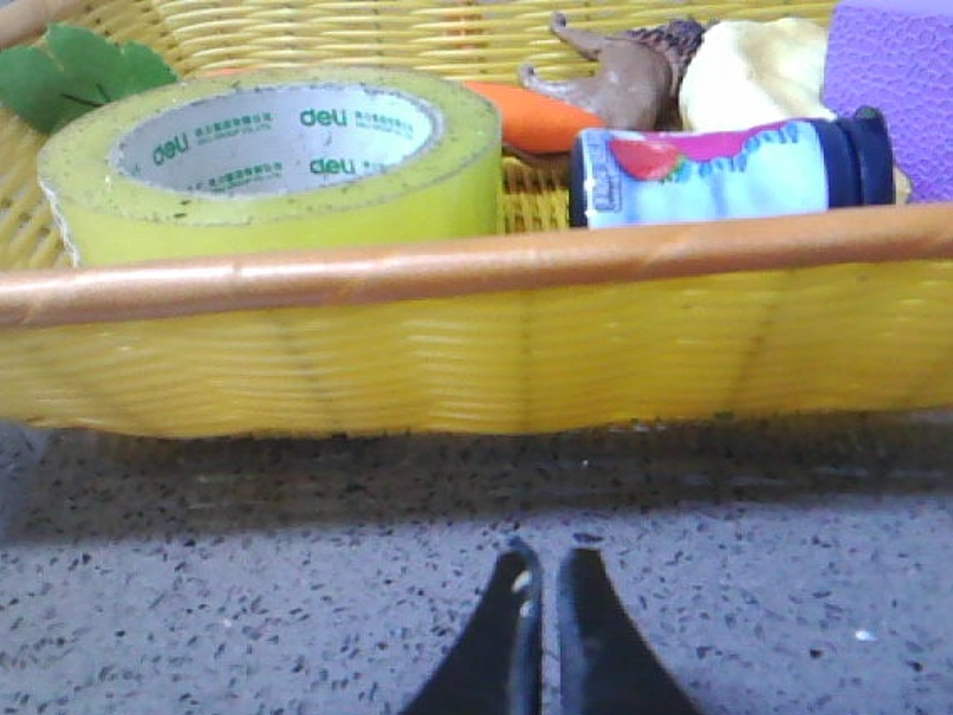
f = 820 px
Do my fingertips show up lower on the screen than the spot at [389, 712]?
No.

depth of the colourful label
Roughly 20.7 cm from the viewpoint.

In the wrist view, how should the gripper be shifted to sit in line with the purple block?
Shift 12.4 cm right and 6.8 cm up.

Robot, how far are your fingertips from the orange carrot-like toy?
Roughly 21.3 cm.

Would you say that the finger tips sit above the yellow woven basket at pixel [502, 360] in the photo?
No.

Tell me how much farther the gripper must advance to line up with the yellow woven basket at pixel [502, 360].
4.9 cm ahead.

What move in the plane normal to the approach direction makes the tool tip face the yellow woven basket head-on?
Correction is 0.7 cm left and 2.1 cm up.

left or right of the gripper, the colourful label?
Right.

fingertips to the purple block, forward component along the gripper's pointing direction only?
That'd be 16.4 cm.

